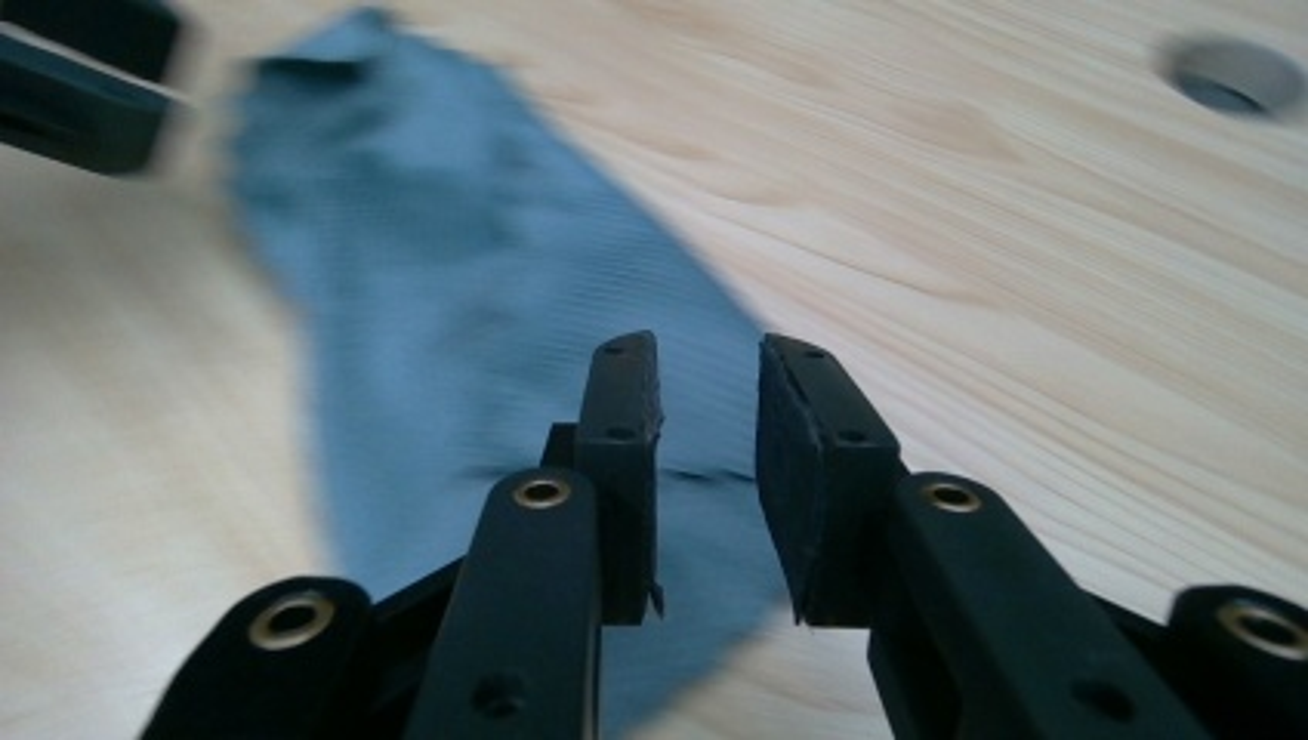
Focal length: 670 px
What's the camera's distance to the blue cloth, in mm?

195

